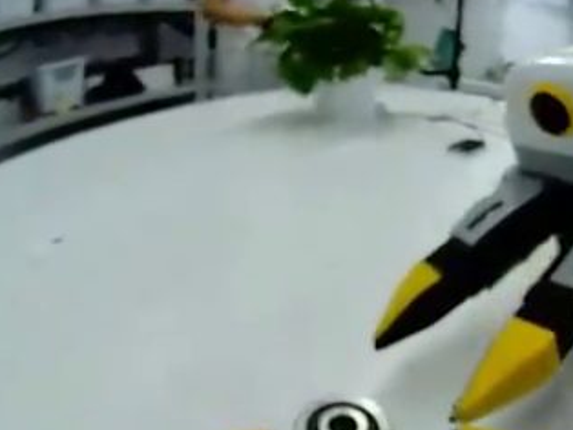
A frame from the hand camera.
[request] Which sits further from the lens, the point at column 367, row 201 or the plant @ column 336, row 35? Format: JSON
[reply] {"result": "plant @ column 336, row 35"}
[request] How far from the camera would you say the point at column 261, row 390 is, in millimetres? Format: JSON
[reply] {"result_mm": 183}
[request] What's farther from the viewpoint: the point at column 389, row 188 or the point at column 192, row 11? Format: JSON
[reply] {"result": "point at column 192, row 11"}
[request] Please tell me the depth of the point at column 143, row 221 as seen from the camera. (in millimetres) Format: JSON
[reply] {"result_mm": 381}
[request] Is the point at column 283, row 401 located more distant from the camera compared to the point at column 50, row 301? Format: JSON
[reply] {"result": false}
